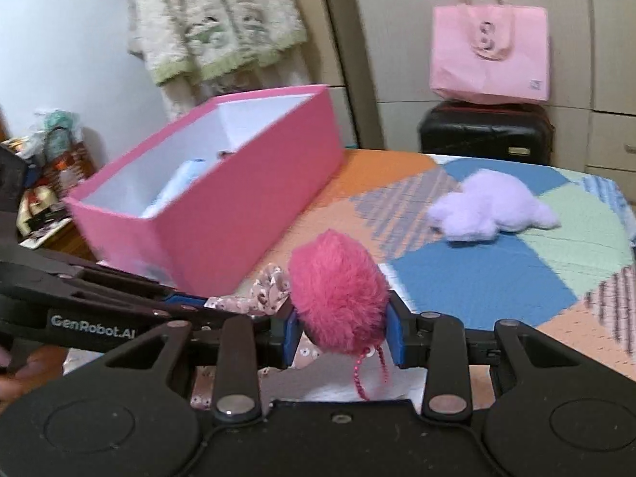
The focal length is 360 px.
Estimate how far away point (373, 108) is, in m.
1.272
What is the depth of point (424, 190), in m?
0.387
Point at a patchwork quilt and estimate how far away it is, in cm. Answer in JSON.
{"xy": [491, 286], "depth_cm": 25.7}
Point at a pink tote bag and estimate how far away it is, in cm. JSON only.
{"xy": [491, 52], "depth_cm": 78.6}
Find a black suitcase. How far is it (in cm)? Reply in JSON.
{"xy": [485, 132], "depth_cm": 82.3}
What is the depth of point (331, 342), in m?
0.118
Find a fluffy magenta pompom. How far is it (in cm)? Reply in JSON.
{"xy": [337, 286], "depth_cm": 12.1}
